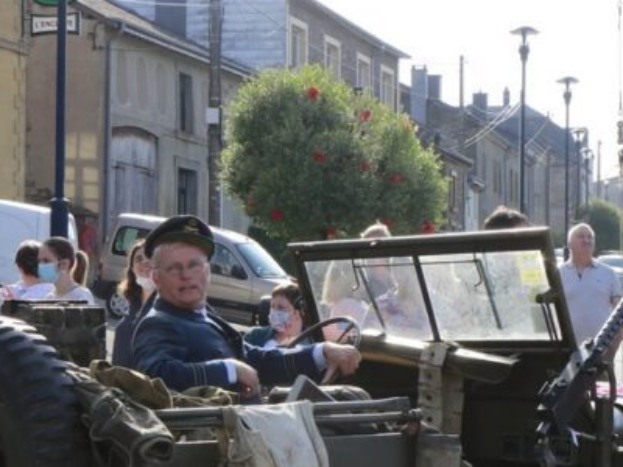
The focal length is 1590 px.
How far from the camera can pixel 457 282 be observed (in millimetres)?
5737

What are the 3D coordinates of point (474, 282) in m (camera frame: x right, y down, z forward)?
(0.58, 0.18, 5.68)

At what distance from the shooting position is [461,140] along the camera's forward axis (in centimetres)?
6596

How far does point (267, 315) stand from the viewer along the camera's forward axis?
984cm

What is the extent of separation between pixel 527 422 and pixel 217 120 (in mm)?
26632

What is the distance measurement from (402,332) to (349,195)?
3333 centimetres

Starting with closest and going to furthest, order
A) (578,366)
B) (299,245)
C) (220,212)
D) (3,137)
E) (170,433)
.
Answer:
(170,433) → (578,366) → (299,245) → (3,137) → (220,212)

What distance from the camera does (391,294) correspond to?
233 inches

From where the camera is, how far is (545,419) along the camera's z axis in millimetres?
5143

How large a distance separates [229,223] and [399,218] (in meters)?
10.3

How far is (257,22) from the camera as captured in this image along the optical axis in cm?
5304

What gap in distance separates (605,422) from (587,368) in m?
0.22

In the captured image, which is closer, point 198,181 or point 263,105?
point 263,105

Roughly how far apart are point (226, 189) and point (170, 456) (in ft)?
119

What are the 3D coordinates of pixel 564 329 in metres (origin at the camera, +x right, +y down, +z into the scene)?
(0.88, 0.33, 5.50)

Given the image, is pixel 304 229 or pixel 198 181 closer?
pixel 304 229

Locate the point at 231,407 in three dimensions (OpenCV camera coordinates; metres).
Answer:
(-0.22, 0.47, 4.27)

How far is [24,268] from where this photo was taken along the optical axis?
33.8ft

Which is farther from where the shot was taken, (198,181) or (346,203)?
(198,181)

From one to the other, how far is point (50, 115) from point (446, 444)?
123 feet

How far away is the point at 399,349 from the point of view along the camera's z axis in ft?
18.4

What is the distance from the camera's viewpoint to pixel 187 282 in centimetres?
514

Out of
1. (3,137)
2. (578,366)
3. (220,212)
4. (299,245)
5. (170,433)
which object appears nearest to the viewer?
(170,433)
